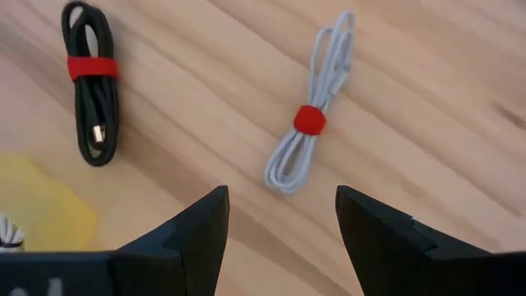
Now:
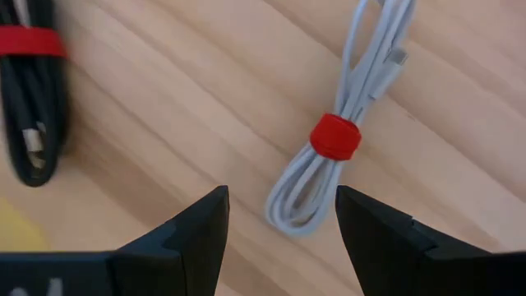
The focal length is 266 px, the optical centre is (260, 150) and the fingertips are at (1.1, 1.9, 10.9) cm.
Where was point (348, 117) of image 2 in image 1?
[315, 105]
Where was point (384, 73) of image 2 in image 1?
[337, 78]
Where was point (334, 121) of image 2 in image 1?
[307, 109]
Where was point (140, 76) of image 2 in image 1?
[172, 87]
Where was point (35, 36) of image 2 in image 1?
[99, 63]
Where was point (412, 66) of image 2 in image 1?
[360, 75]
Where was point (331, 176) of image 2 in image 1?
[307, 147]
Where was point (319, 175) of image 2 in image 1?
[300, 149]
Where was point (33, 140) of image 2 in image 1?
[98, 134]
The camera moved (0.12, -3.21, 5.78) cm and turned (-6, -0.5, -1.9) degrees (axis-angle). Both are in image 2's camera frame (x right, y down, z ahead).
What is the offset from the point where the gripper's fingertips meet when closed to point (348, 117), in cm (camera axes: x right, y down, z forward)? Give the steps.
Same point in image 1: (315, 105)
Lens distortion: small
Without the rotation = (315, 105) rotated by (6, 0.5, 1.9) degrees = (321, 78)
Parallax in y = 78 - 117 = -39 px
Pixels from centre = 78 - 150 = -72 px
Depth = (focal length * move down - pixels from centre * move ahead) / parallax = (266 * (-3.21) - (-72) * 5.78) / (-39) = (-853.86 - (-416.16)) / (-39) = -437.7 / (-39) = 11.2 cm
Right of the camera = (x - centre x) * depth / focal length = (348 - 260) * 11.2 / 266 = 3.7 cm
Down from the camera = (y - centre y) * depth / focal length = (117 - 150) * 11.2 / 266 = -1.4 cm
Offset = (right, down, depth) - fingertips = (3.7, -1.4, 11.2) - (1.1, 1.9, 10.9) = (2.6, -3.3, 0.3) cm
Between the fingers? no
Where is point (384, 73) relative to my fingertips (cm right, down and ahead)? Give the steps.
Same point in image 1: (337, 78)
Lens distortion: small
Without the rotation = (337, 78) rotated by (6, 0.5, 1.9) degrees = (345, 50)
Parallax in x = 345 - 384 = -39 px
Pixels from centre = 345 - 260 = 85 px
Depth = (focal length * move right - pixels from centre * move ahead) / parallax = (266 * 0.12 - 85 * 5.78) / (-39) = (31.92 - 491.3) / (-39) = -459.38 / (-39) = 11.8 cm
Right of the camera = (x - centre x) * depth / focal length = (384 - 260) * 11.8 / 266 = 5.5 cm
Down from the camera = (y - centre y) * depth / focal length = (73 - 150) * 11.8 / 266 = -3.4 cm
Offset = (right, down, depth) - fingertips = (5.5, -3.4, 11.8) - (1.1, 1.9, 10.9) = (4.4, -5.3, 0.9) cm
Between the fingers? no
